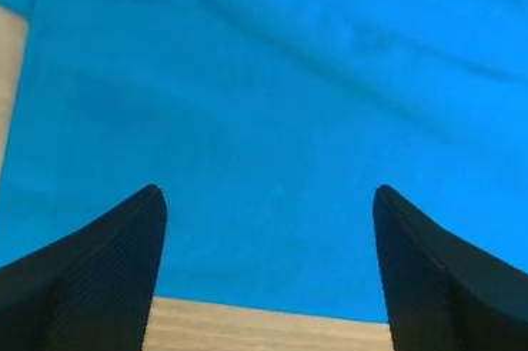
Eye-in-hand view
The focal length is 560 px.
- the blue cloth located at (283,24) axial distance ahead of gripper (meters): 0.091
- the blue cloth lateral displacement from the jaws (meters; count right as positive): 0.004
